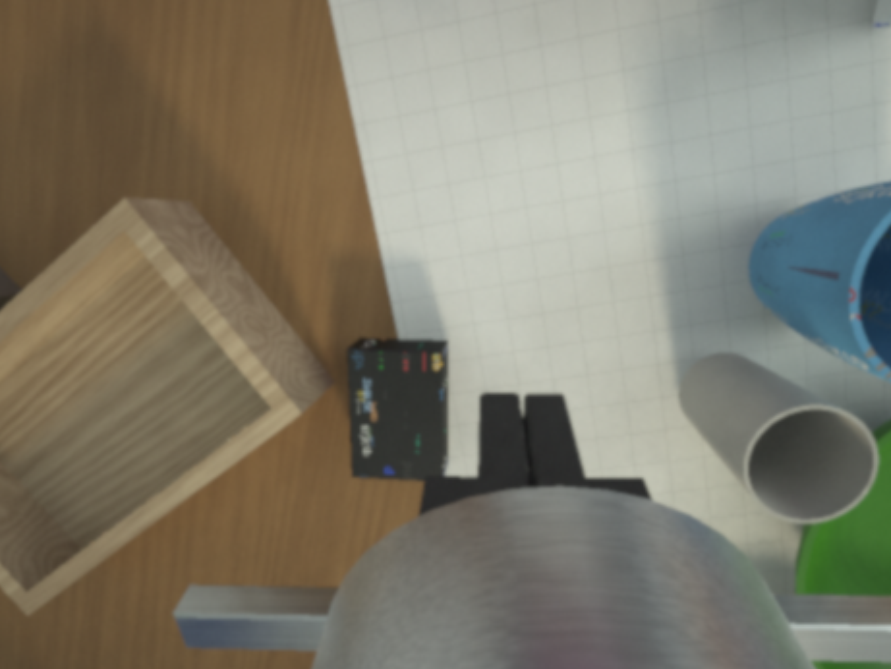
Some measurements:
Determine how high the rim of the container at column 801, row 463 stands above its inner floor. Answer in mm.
52 millimeters.

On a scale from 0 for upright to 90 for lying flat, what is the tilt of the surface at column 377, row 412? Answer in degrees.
90 degrees.

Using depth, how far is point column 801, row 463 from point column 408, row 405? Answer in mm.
147 millimeters.

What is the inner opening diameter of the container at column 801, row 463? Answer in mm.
36 millimeters.

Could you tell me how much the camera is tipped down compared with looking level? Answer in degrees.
74 degrees.

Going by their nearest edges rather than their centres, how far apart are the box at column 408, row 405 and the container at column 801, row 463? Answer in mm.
99 millimeters.

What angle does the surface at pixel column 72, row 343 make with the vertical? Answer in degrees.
90 degrees.

